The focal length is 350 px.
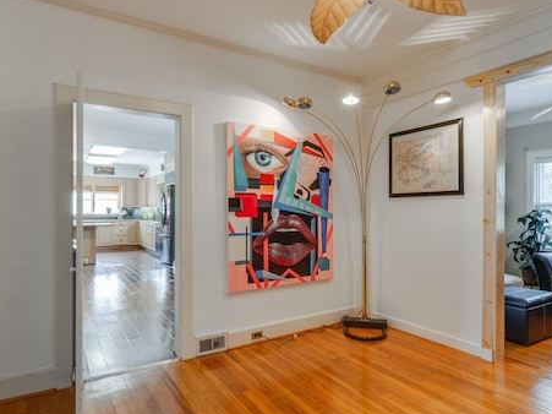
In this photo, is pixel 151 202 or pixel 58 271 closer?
pixel 58 271

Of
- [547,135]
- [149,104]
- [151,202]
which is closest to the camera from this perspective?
[149,104]

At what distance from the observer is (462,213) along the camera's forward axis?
308cm

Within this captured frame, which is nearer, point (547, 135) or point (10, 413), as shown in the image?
point (10, 413)

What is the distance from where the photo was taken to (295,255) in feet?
11.4

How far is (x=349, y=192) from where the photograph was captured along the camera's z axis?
153 inches

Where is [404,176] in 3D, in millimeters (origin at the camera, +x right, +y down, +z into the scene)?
(1299, -299, 3559)

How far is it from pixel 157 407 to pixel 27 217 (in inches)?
59.2

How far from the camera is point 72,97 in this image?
99.3 inches

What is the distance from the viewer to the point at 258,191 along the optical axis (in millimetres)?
3263

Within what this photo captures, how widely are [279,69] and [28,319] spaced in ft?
9.51

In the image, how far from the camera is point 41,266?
2.42 meters

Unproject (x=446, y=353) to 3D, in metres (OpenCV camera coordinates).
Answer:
(1.47, 1.26, 2.99)

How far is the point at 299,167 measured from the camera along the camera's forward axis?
3517mm

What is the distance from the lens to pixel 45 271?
2.43 metres

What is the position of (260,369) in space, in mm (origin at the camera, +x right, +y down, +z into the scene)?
(-121, 1252, 2695)

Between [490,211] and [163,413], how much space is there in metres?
2.80

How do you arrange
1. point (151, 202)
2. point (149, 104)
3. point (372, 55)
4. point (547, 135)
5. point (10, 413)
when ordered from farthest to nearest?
point (151, 202) > point (547, 135) > point (372, 55) > point (149, 104) > point (10, 413)

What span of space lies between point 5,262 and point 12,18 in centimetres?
160

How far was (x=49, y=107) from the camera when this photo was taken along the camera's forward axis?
247cm

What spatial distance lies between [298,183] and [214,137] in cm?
92

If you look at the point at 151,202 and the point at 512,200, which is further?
the point at 151,202

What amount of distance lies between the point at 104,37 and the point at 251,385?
8.97 feet
